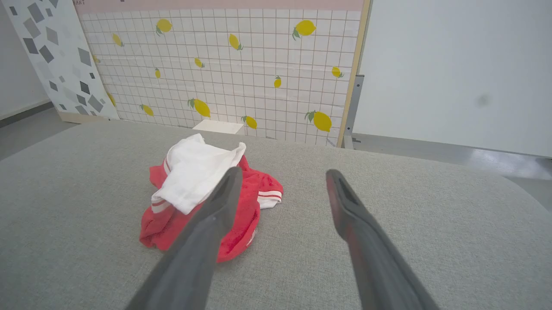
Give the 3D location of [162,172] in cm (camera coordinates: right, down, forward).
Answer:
(-15.6, 2.5, 28.9)

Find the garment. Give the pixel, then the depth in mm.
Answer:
[190, 193], 228 mm

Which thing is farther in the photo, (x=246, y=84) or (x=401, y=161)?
(x=246, y=84)

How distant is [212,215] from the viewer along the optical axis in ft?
0.257

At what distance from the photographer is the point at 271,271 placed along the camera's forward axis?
0.229 m

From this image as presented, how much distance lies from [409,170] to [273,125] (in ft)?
2.279

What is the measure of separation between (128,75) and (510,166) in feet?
6.525

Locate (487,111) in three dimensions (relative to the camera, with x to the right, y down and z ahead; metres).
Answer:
(0.950, -0.190, 0.929)

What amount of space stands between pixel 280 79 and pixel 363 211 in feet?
2.871

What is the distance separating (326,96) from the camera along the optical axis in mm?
880

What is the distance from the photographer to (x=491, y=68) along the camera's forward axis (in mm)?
839

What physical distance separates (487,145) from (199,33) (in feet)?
4.682

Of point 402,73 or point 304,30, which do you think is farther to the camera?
point 402,73

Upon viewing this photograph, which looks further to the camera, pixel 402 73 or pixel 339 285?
pixel 402 73

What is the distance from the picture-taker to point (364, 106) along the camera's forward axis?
1.049 metres

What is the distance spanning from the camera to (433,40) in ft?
2.757

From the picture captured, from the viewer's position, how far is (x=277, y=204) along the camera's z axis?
30.6 centimetres

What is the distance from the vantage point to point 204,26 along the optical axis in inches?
33.05
